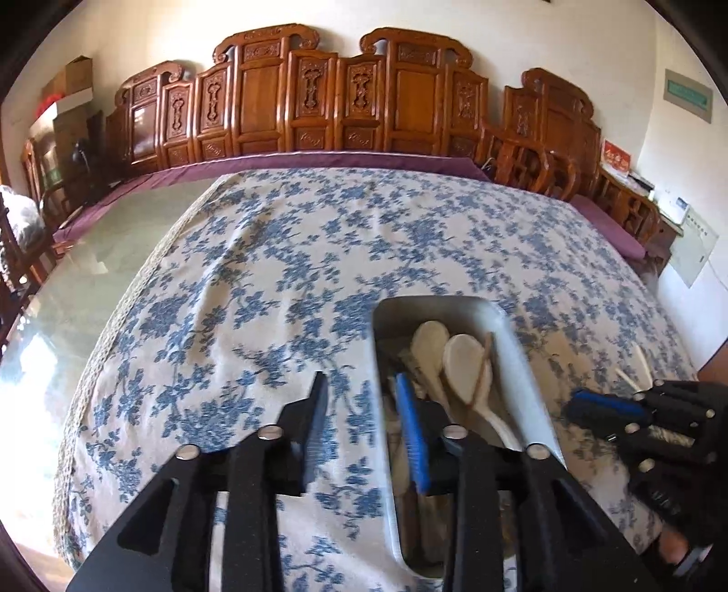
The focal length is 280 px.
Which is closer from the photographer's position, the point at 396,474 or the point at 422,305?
the point at 396,474

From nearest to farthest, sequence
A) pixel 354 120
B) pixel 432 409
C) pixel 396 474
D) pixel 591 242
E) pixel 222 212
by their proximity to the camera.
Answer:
pixel 432 409 < pixel 396 474 < pixel 222 212 < pixel 591 242 < pixel 354 120

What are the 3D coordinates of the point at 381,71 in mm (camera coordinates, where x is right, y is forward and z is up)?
(79, 897, 1048)

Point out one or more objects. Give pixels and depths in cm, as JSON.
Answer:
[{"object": "grey metal tray", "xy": [510, 346], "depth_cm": 21.3}]

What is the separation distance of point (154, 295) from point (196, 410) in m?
0.189

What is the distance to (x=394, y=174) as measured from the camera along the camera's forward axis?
58.4 cm

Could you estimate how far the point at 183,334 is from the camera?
0.250 metres

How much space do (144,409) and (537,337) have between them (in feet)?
1.382

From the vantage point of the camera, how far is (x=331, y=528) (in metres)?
0.149

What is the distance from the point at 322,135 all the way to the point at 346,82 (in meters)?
0.282

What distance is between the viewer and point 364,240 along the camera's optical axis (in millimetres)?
382

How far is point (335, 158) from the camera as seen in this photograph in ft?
3.291

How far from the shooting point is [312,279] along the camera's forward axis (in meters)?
0.321

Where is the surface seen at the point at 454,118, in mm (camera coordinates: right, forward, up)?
(418, 1016, 876)

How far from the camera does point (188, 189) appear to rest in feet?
1.741

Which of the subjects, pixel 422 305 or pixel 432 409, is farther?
pixel 422 305

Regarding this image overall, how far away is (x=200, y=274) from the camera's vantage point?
32.1 centimetres

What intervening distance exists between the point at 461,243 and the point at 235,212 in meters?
0.383
